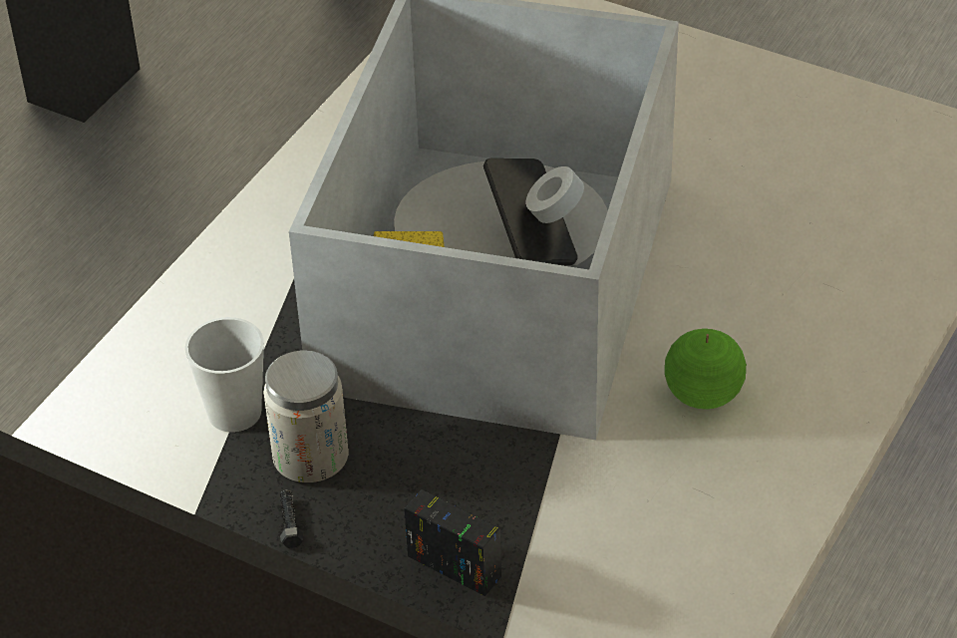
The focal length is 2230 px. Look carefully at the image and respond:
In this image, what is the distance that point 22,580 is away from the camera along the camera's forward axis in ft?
5.991

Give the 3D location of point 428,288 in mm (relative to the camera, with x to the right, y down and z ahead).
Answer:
(-48, -29, 2119)

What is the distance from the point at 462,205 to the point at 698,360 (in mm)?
351

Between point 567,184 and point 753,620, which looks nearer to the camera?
point 753,620

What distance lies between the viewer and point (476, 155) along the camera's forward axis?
2514 mm

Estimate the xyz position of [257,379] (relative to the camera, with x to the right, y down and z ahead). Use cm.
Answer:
(-21.7, 5.9, 219.1)

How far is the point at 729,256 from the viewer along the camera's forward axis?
2.394 metres

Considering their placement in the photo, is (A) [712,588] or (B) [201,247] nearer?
(A) [712,588]

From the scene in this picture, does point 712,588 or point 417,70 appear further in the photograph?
point 417,70

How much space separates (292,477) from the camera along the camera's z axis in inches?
85.46

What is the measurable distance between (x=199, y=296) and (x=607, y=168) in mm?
475

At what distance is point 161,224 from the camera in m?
3.684

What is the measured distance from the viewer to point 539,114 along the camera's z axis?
2.449m

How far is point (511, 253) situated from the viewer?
91.42 inches

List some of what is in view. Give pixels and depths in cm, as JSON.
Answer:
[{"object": "box", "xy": [453, 542], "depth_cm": 204.8}]

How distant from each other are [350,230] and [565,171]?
9.02 inches

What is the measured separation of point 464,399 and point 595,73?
40.9 centimetres

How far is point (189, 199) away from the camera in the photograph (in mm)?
3727
